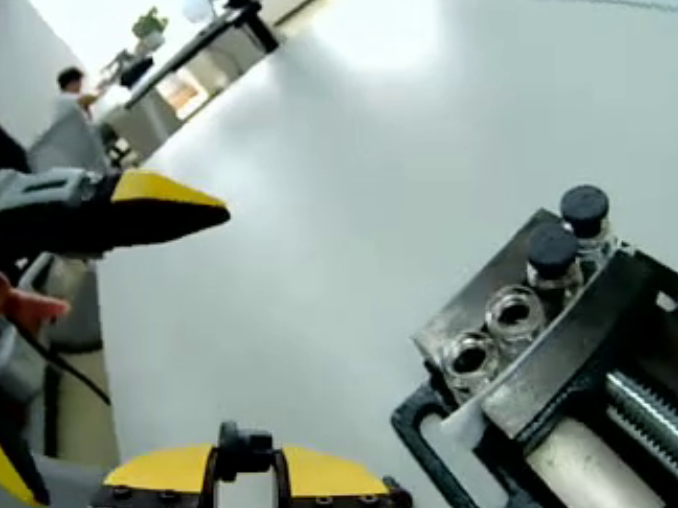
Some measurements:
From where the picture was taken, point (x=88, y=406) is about 1.64 meters away.
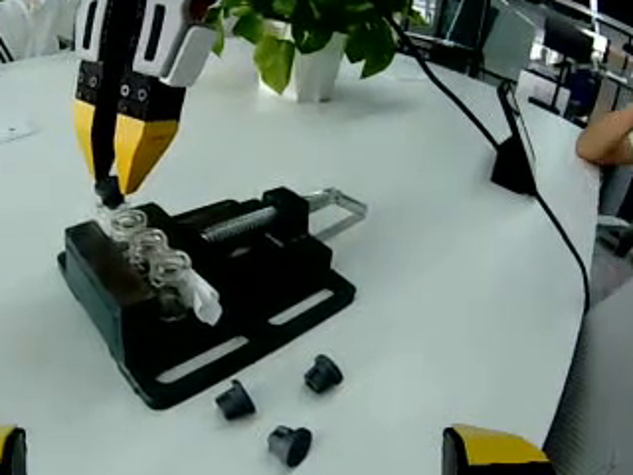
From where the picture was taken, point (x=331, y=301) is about 0.26 meters away.
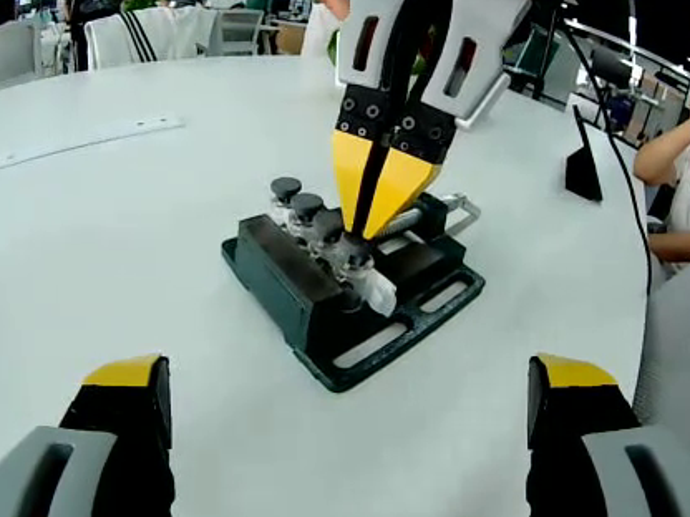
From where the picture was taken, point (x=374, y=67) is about 0.14 meters away.
